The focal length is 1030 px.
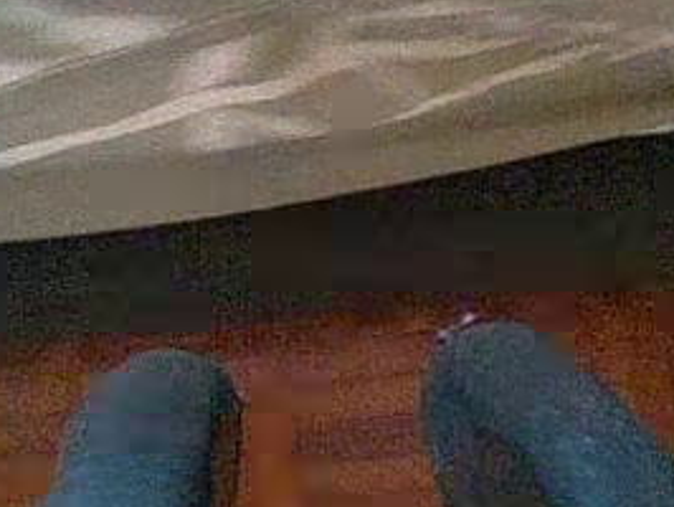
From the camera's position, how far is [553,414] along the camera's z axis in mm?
76

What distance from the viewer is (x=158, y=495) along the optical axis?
0.067 metres

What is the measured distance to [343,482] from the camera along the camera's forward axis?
68.3 centimetres

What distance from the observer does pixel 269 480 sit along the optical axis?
0.687m

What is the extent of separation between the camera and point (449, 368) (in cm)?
9.8

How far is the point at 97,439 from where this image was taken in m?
0.074

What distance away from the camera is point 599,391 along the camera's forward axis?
0.080 metres

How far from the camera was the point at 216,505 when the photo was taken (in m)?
0.074
